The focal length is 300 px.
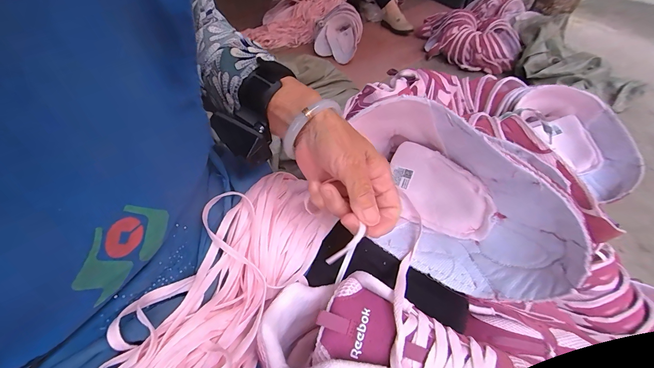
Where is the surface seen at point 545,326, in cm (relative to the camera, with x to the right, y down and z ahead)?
(27.4, 17.8, 37.5)

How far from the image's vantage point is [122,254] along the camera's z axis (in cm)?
18.7

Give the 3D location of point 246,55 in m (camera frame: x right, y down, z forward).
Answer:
(-0.077, -0.123, 0.288)

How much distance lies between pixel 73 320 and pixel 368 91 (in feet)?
1.92

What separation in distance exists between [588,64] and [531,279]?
1543mm

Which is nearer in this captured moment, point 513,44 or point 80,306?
point 80,306

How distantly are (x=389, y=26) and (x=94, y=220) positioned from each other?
6.374ft

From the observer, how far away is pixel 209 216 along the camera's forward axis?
29.2cm

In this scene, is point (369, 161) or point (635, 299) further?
point (635, 299)

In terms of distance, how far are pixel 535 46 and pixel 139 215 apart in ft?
5.75

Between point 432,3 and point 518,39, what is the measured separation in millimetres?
909

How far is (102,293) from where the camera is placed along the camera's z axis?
190mm

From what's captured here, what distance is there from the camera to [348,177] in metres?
0.25

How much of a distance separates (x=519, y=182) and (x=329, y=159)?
149mm

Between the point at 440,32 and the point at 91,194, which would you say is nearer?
the point at 91,194

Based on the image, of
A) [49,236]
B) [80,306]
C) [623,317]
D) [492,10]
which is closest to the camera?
[49,236]

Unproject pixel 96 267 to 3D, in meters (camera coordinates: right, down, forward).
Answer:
(-0.133, 0.048, 0.173)

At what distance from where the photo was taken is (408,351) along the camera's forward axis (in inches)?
8.12

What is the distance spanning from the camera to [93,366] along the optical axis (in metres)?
0.20

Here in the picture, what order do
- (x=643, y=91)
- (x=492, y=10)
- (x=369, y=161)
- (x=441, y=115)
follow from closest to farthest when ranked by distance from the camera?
(x=369, y=161) < (x=441, y=115) < (x=643, y=91) < (x=492, y=10)

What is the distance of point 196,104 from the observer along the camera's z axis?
239 mm

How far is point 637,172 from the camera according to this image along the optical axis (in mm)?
473

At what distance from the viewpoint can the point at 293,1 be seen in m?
1.67
